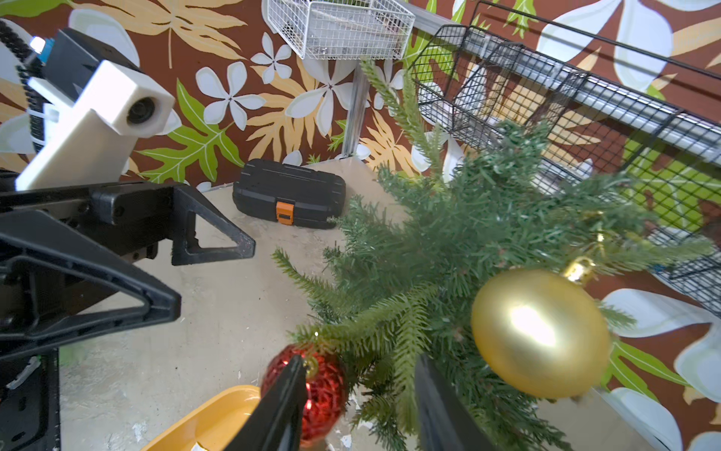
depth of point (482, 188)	169 millimeters
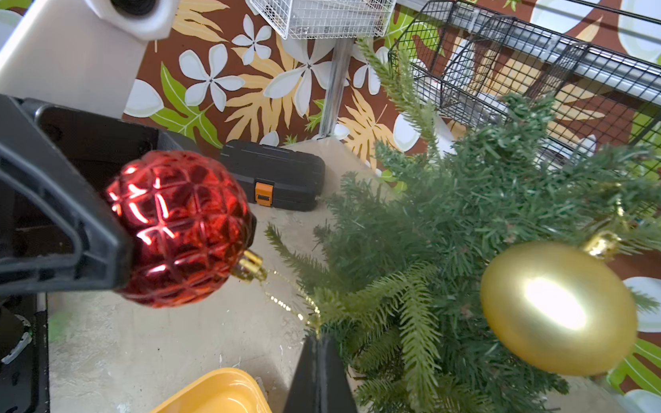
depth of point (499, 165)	181 millimeters
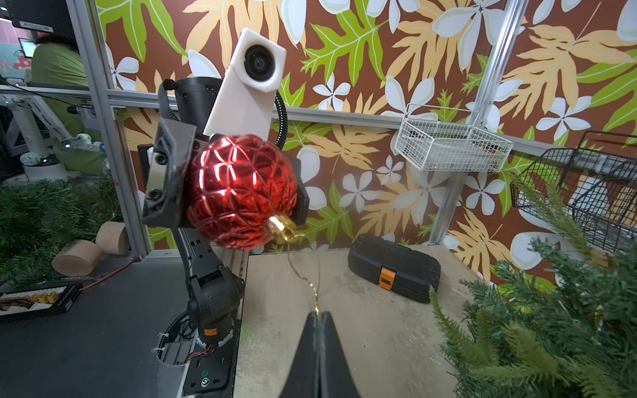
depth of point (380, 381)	421 millimeters
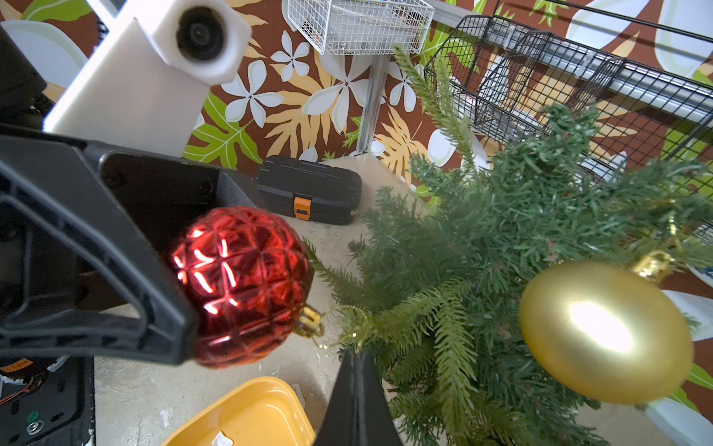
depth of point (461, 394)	129 millimeters
